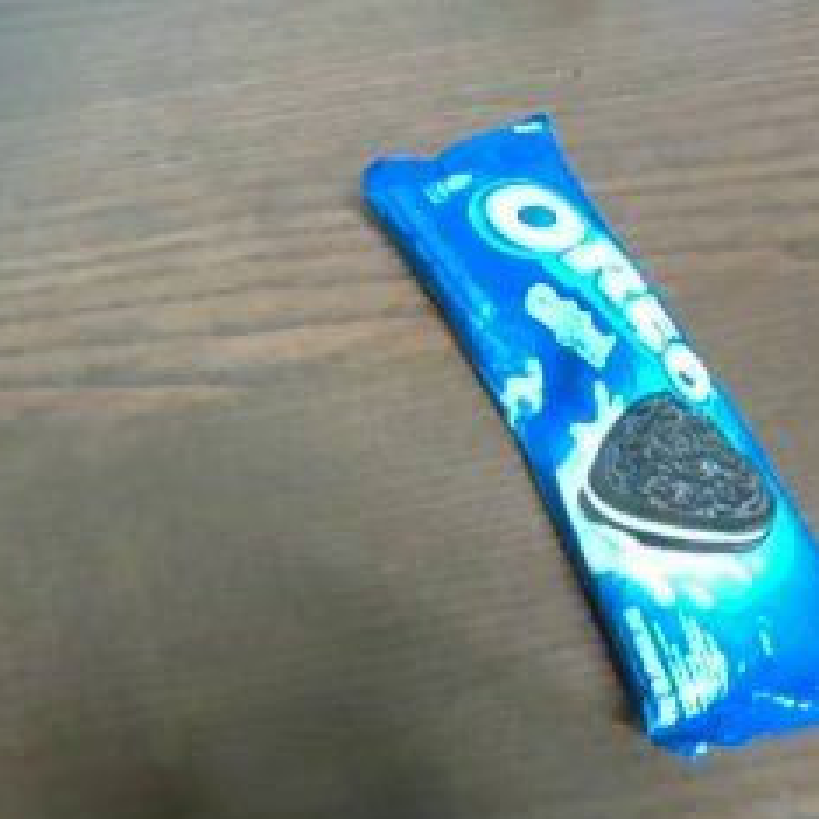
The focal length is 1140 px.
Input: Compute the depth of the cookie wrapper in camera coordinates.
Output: 0.241m.
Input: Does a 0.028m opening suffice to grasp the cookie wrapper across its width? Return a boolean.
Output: False
